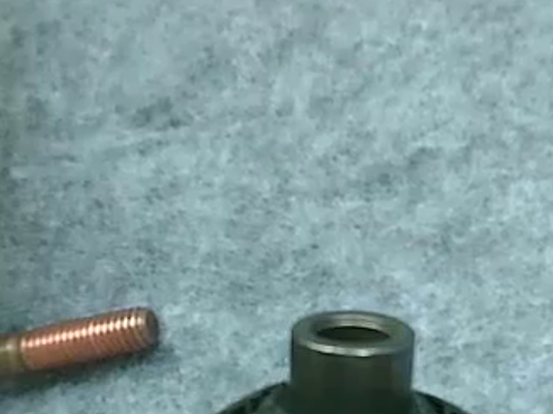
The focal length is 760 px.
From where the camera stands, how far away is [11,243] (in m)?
0.185

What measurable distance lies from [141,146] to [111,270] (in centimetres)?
2.8

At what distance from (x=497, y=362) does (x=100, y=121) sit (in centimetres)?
10.3

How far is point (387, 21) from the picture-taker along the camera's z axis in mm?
164

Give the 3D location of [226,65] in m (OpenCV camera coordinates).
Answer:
(-0.011, -0.031, 0.175)

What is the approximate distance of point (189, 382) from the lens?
0.165 meters

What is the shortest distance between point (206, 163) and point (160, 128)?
1.4cm

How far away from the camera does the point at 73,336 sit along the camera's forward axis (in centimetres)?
16.8

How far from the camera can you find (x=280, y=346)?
160mm

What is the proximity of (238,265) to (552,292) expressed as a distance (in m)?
0.066

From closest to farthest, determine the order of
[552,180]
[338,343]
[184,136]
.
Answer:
[338,343], [552,180], [184,136]

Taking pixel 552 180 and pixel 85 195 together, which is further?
pixel 85 195

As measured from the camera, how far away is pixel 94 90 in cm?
18.5

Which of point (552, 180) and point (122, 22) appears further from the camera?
point (122, 22)

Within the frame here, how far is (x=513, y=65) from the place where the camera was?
6.05 inches

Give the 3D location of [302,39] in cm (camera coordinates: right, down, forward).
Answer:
(0.6, -3.6, 17.0)

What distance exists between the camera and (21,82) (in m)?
0.192

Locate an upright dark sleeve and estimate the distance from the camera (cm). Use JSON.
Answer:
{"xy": [351, 357], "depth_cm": 10.3}
